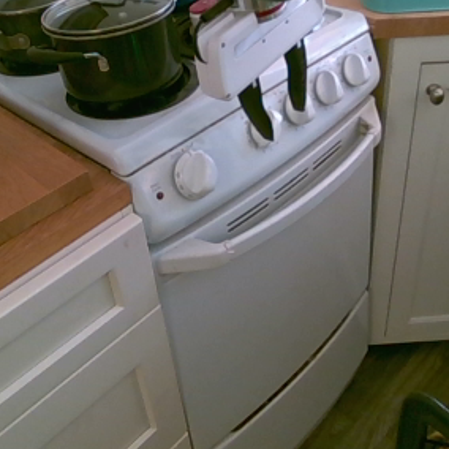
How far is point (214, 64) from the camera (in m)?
0.641
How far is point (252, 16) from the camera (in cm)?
66.0
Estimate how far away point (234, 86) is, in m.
0.668
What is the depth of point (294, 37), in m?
0.727
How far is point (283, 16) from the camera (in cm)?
70.4
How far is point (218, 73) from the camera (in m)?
0.646
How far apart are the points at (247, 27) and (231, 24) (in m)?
0.024
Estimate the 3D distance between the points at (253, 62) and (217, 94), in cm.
5.7
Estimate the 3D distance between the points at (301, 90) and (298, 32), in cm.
8.5
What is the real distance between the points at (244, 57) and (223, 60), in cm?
3.3
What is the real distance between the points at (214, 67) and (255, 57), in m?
0.061
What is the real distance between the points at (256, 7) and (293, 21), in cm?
8.4
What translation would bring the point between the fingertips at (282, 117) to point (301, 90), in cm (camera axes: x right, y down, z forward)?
2.4, -3.4, 0.2
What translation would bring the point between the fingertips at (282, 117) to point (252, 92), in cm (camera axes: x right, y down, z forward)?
-4.0, -2.5, -7.8
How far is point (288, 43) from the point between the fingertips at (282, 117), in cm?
10.3
